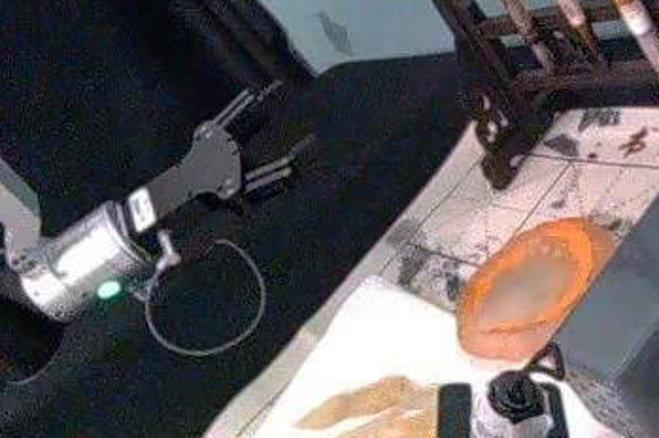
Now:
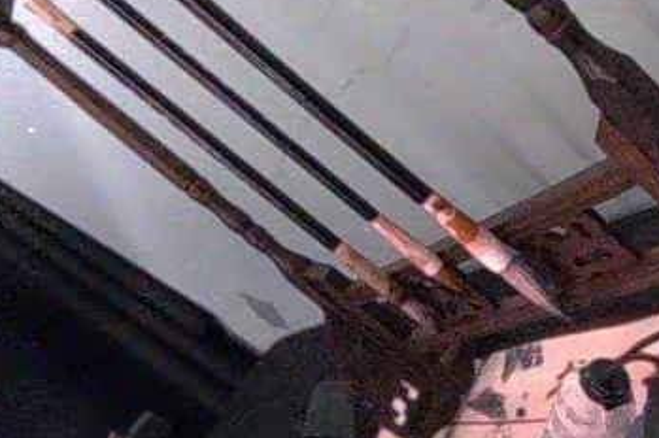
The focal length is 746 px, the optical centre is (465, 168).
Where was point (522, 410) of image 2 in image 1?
[594, 154]
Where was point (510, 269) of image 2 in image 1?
[648, 35]
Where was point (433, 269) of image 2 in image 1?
[578, 21]
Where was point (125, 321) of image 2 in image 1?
[203, 11]
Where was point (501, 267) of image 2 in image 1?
[641, 31]
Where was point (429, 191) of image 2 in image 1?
out of view
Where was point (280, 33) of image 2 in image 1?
out of view
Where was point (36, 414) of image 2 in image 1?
[117, 71]
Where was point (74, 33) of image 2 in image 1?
out of view
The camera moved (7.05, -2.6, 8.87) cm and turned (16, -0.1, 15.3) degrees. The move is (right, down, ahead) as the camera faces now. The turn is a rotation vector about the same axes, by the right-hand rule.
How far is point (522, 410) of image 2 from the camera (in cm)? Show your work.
Same point in image 1: (594, 154)
Lens distortion: small
Without the rotation = (594, 154) rotated by (-16, 0.1, -15.3) degrees = (619, 329)
Disparity in x = 619 − 522 = 97 px
Pixels from centre = 619 − 465 = 154 px
Depth = (focal length × move right − pixels from centre × move ahead) ÷ disparity = (746 × 7.05 − 154 × 8.87) ÷ 97 = (5259.3 − 1365.98) ÷ 97 = 3893.32 ÷ 97 = 40.1 cm
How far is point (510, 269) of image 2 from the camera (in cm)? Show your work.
Same point in image 1: (648, 35)
Lens distortion: small
Without the rotation = (648, 35) rotated by (-16, 0.1, -15.3) degrees = (633, 200)
Disparity in x = 633 − 510 = 123 px
Pixels from centre = 633 − 465 = 168 px
Depth = (focal length × move right − pixels from centre × move ahead) ÷ disparity = (746 × 7.05 − 168 × 8.87) ÷ 123 = (5259.3 − 1490.16) ÷ 123 = 3769.14 ÷ 123 = 30.6 cm
